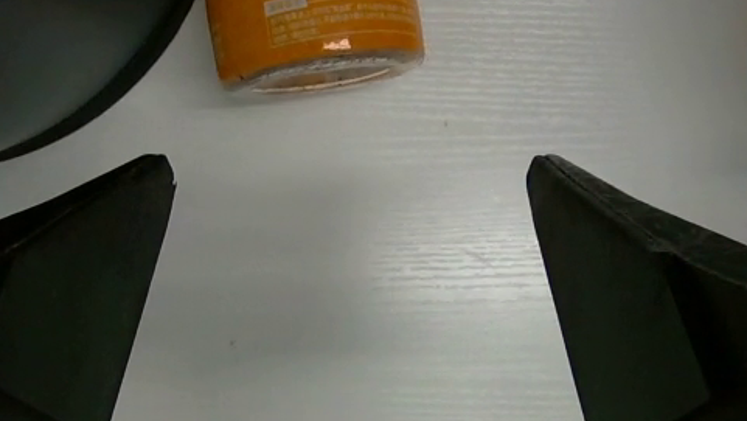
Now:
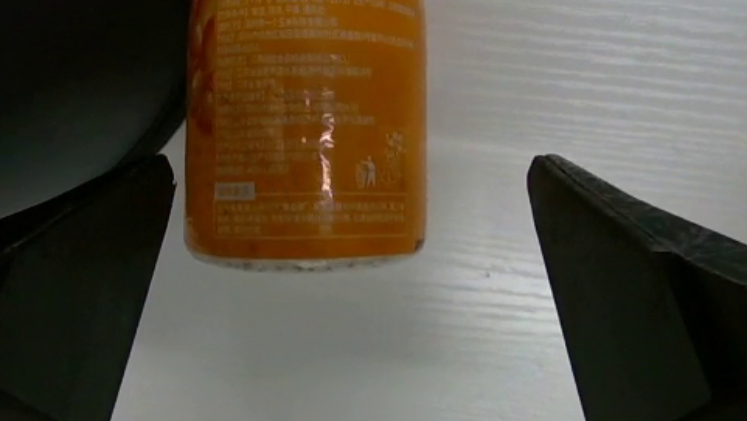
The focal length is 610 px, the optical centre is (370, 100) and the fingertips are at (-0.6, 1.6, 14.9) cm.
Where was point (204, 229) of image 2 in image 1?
[254, 48]
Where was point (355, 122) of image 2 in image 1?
out of view
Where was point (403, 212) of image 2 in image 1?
[414, 17]
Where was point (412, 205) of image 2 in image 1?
[416, 16]
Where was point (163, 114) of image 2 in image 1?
[168, 11]
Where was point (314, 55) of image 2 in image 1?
out of view
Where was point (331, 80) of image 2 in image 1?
out of view
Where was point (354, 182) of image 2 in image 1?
out of view
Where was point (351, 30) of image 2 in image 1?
out of view
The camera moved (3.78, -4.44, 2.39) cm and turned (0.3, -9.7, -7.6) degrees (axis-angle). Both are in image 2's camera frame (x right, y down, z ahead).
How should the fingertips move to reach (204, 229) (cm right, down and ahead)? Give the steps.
Match in image 1: (254, 48)
Lens distortion: small
With the camera's turn undone = (254, 48) rotated by (-0.3, 9.7, 7.6) degrees = (366, 44)
Shift in y = 44 - 229 = -185 px
Pixels from centre = 44 - 100 = -56 px
Depth = (focal length * move down - pixels from centre * move ahead) / shift = (610 * (-4.44) - (-56) * 2.39) / (-185) = (-2708.4 - (-133.84)) / (-185) = -2574.56 / (-185) = 13.9 cm
Right of the camera = (x - centre x) * depth / focal length = (204 - 370) * 13.9 / 610 = -3.8 cm
Down from the camera = (y - centre y) * depth / focal length = (229 - 100) * 13.9 / 610 = 2.9 cm
From the fingertips = (right, down, depth) - fingertips = (-3.8, 2.9, 13.9) - (-0.6, 1.6, 14.9) = (-3.2, 1.3, -1.0) cm
Is that point where the fingertips would close? maybe
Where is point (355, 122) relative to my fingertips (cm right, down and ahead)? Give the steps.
Match in image 1: out of view, so can't triangulate
Estimated depth ≈ 13.5 cm
Right of the camera = (x - centre x) * depth / focal length = (355 - 370) * 13.5 / 610 = -0.3 cm
Down from the camera = (y - centre y) * depth / focal length = (122 - 100) * 13.5 / 610 = 0.5 cm
From the fingertips = (right, down, depth) - fingertips = (-0.3, 0.5, 13.5) - (-0.6, 1.6, 14.9) = (0.3, -1.1, -1.4) cm
Is that point where the fingertips would close? no
